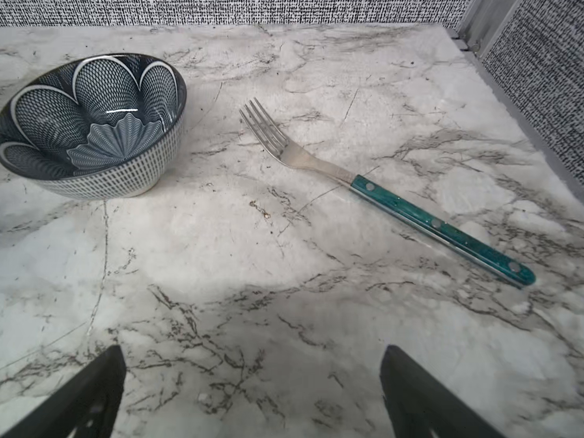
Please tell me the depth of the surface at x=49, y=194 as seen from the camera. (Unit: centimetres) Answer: Looks like 17.8 centimetres.
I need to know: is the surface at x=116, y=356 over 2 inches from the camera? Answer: Yes.
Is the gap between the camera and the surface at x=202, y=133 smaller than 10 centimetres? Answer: No.
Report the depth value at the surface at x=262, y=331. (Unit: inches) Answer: Roughly 5.9 inches from the viewpoint.
